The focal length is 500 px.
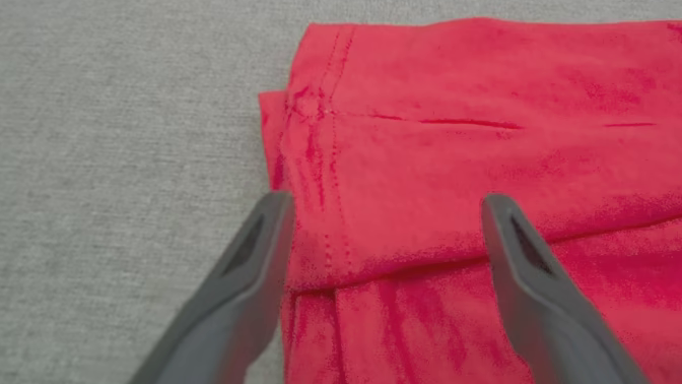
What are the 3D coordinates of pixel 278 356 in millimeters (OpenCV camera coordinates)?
(-15, 41, 130)

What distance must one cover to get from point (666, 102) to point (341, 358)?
15.7 centimetres

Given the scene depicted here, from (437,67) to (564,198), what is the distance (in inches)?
2.94

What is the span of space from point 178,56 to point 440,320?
5.87 inches

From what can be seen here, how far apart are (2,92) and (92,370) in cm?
12.4

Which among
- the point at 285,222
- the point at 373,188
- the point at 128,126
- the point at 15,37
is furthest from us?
the point at 15,37

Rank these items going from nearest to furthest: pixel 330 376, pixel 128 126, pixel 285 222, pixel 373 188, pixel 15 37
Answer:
pixel 285 222 → pixel 330 376 → pixel 373 188 → pixel 128 126 → pixel 15 37

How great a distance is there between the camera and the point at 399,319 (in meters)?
0.13

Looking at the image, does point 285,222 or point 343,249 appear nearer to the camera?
point 285,222

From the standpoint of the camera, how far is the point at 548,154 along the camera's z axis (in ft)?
0.51

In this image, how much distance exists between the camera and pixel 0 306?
0.14 meters

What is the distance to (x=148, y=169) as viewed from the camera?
0.553 feet

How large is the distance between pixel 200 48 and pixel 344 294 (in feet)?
0.43

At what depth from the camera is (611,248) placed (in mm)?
139

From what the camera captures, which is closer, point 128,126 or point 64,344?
point 64,344

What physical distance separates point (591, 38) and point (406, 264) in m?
0.13

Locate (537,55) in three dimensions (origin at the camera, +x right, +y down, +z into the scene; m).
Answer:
(0.079, -0.055, 0.192)

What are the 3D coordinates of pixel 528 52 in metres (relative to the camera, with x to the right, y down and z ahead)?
(0.076, -0.057, 0.192)

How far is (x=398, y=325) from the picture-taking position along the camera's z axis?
0.436 ft

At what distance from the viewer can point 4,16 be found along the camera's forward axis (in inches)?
9.38

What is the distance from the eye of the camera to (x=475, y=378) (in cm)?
12.4

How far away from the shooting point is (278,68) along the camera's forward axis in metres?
0.20
